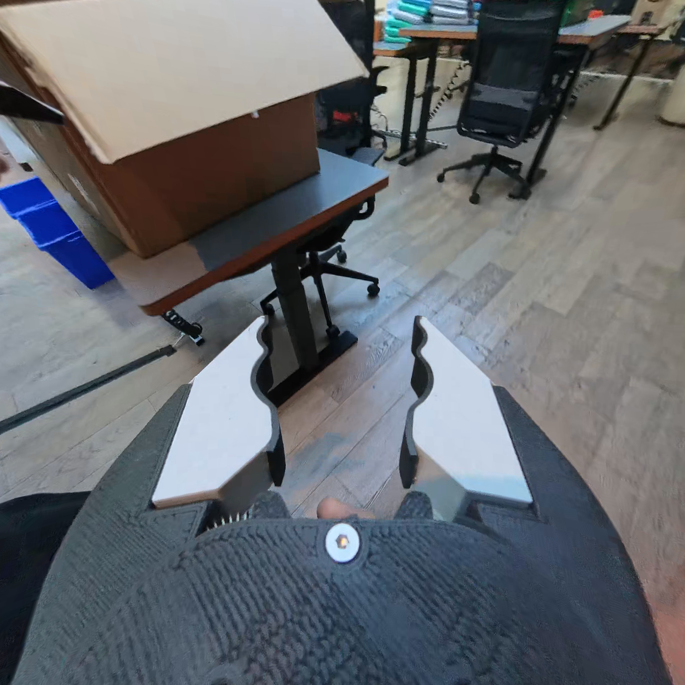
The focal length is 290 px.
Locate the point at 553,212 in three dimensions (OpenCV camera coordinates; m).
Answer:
(1.532, -0.948, 2.089)

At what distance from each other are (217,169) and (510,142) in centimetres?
211.6

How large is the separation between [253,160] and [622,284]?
200.3 centimetres

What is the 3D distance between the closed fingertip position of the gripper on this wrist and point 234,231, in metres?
0.68

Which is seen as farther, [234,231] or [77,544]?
[234,231]

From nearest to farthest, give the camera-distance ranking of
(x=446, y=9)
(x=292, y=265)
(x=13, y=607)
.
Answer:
(x=13, y=607)
(x=292, y=265)
(x=446, y=9)

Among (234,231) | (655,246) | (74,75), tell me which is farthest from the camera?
(655,246)

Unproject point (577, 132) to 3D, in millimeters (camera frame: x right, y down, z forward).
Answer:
(2433, -2182, 2981)

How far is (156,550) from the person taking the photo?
0.170ft

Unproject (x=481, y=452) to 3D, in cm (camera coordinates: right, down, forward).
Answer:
(3.4, 2.7, 7.0)

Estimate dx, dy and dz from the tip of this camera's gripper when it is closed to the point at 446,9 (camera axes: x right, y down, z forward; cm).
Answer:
(70.8, -225.6, 180.4)

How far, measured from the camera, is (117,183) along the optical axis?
54.9cm

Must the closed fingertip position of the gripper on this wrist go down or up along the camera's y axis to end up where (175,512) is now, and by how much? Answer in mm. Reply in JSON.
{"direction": "down", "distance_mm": 48}

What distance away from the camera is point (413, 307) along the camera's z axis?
1576 millimetres

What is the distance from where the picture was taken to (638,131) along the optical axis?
2.92 m

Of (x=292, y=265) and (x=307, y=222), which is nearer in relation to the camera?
(x=307, y=222)

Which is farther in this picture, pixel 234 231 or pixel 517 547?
pixel 234 231

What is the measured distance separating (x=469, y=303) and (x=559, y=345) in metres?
0.46

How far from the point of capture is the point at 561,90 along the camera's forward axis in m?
1.84

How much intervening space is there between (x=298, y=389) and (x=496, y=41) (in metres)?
2.23

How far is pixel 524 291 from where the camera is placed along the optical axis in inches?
63.41

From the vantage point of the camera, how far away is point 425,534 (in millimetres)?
51

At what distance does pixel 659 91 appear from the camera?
3.70m

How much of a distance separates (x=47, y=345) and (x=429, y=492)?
85.22 inches

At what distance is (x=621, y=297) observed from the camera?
1.55 metres

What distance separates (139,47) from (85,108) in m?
0.14

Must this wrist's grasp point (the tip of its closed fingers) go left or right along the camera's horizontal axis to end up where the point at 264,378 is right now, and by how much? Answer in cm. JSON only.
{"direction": "left", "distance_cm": 2.8}
